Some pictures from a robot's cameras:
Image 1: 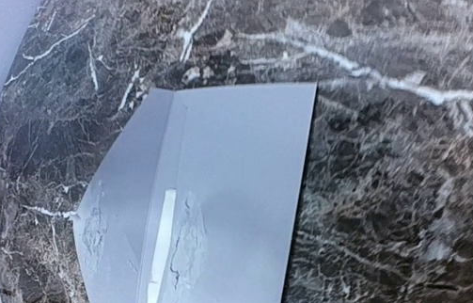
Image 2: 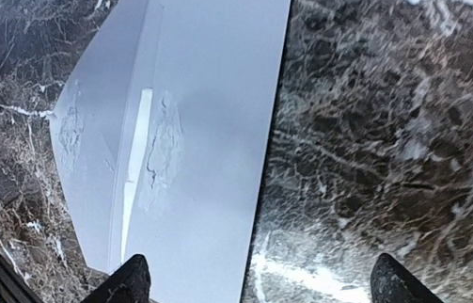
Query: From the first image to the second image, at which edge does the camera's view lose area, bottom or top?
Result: top
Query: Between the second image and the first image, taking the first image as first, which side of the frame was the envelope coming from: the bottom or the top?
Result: the bottom
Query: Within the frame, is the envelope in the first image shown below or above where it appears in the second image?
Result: below
